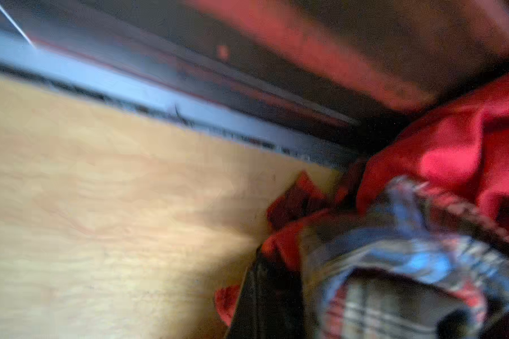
If the end effector wanted to touch the plain red garment at pixel (459, 149), how should it shift along each of its own axes? (Unit: cm) Roughly is fine. Return JSON. Use signs: + is right and down and forward. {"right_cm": 14, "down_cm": -4, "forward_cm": 6}
